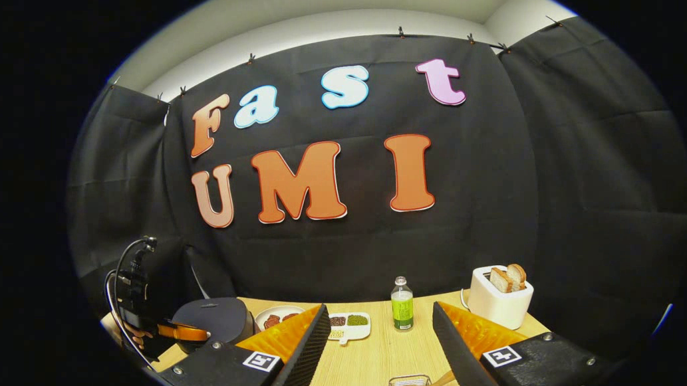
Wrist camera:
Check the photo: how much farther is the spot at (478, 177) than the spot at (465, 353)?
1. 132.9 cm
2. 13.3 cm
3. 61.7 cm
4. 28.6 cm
3

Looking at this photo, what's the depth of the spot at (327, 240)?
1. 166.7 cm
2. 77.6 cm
2

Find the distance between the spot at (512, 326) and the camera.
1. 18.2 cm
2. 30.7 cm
2

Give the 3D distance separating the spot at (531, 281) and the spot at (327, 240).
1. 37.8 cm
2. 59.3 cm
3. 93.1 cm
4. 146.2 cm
3

